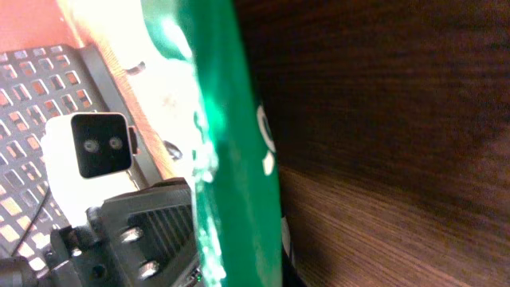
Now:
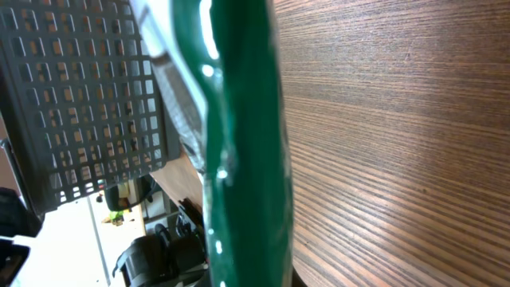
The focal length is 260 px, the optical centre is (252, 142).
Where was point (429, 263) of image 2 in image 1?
out of view
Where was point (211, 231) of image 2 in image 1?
moved
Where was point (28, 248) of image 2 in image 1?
out of view
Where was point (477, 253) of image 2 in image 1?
out of view
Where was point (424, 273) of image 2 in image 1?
out of view
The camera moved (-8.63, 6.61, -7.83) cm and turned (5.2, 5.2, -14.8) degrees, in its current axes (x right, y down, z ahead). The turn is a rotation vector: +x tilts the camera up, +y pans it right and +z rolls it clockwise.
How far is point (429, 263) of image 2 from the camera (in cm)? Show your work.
Same point in image 1: out of view, so can't triangulate
Depth by eye ≈ 18.0 cm
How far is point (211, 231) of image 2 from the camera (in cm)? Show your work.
Same point in image 1: it moved, so can't triangulate
Depth by eye ≈ 7.9 cm
